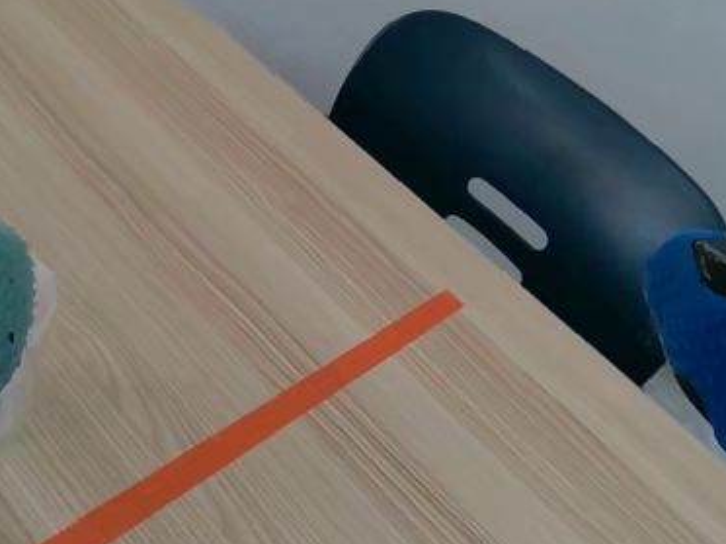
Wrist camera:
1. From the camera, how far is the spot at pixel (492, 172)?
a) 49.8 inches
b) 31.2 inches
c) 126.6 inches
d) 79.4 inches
b
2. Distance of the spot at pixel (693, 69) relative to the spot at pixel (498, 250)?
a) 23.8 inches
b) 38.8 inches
a
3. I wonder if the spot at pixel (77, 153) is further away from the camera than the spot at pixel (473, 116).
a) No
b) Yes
a
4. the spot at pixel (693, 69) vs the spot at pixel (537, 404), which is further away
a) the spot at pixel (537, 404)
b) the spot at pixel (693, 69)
b
